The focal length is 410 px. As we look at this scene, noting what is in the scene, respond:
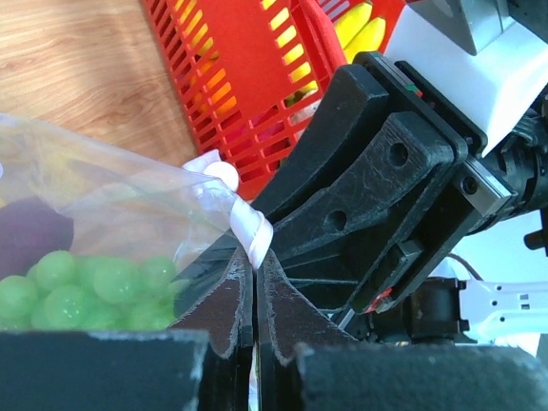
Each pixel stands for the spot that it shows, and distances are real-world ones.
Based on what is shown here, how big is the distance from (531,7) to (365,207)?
7.4 centimetres

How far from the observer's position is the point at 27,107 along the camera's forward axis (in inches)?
14.78

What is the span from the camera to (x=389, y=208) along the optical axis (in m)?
0.152

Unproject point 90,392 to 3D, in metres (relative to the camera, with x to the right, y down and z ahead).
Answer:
(-0.014, 0.014, 0.031)

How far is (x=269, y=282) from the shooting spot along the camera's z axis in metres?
0.108

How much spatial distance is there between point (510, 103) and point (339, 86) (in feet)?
0.186

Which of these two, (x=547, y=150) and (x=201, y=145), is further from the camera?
(x=201, y=145)

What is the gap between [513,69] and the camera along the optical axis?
0.428 feet

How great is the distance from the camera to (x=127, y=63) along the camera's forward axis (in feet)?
1.501

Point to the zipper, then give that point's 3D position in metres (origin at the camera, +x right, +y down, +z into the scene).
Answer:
[252,229], at (-0.007, 0.008, 0.136)

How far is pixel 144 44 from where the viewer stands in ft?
1.568

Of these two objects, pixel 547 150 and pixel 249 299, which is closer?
pixel 249 299

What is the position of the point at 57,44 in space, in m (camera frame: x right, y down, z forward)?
(-0.222, -0.165, 0.410)

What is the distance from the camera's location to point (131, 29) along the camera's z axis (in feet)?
1.551

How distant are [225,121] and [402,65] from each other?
28.3 cm

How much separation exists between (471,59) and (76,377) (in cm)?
14.7

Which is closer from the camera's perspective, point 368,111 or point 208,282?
point 368,111

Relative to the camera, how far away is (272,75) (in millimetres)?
346
